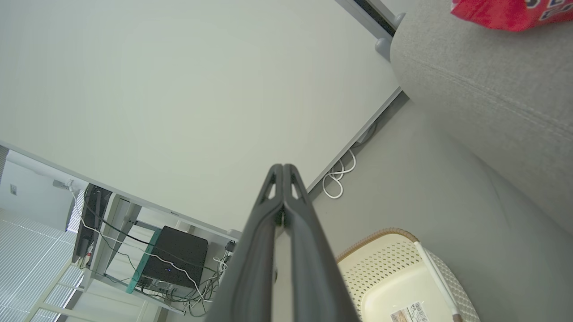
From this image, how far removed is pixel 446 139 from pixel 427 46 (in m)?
0.392

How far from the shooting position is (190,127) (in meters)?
0.742

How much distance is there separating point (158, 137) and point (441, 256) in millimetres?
878

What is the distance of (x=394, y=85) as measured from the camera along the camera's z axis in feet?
2.373

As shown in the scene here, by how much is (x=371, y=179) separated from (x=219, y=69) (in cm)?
60.7

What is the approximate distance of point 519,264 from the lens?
1.166ft

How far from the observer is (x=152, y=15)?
0.562m

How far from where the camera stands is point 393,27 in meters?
0.632

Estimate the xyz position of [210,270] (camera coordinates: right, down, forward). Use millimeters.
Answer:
(-596, 898, 1734)

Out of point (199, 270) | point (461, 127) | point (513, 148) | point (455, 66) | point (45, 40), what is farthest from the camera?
point (199, 270)

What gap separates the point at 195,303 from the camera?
1.698 metres

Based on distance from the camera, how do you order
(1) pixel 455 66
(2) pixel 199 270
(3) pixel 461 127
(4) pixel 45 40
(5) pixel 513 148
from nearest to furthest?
(5) pixel 513 148 → (1) pixel 455 66 → (3) pixel 461 127 → (4) pixel 45 40 → (2) pixel 199 270

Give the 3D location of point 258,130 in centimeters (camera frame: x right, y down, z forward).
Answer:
(-9.3, -9.8, 76.9)

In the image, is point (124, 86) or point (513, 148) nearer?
point (513, 148)

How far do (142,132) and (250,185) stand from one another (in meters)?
0.427

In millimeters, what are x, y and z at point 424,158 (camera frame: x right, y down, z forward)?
(396, 1, 617)

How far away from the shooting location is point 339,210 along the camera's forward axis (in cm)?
81.7

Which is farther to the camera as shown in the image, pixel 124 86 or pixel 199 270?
pixel 199 270

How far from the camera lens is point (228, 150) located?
0.802 metres

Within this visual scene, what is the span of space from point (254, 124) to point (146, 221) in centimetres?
193.1

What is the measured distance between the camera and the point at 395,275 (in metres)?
0.508

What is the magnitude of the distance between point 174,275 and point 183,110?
62.47 inches

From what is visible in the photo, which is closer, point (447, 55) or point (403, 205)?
point (447, 55)
